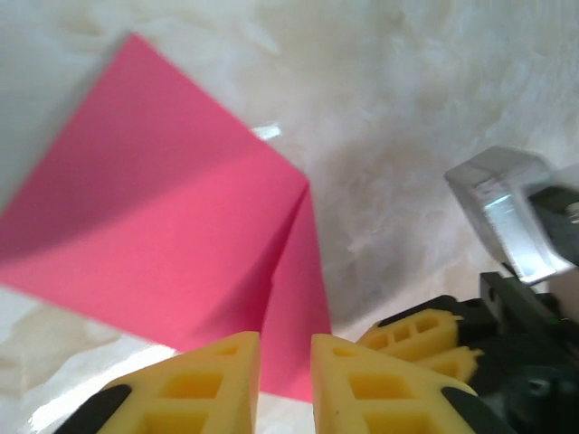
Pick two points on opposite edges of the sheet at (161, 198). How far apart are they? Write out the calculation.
Real size ≈ 12.9 cm
Endpoints: (47, 152), (320, 263)
Size in pixels = √((320 - 47)² + (263 - 152)²) = 295 px
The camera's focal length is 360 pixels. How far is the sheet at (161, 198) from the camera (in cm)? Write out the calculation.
Distance from the camera = focal length × real size / size in pixels = 360 × 12.9 / 295 = 15.7 cm
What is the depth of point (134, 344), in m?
0.144
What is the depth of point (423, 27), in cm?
20.3
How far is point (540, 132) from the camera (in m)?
0.298
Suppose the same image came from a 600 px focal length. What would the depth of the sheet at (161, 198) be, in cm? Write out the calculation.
Distance from the camera = focal length × real size / size in pixels = 600 × 12.9 / 295 = 26.2 cm
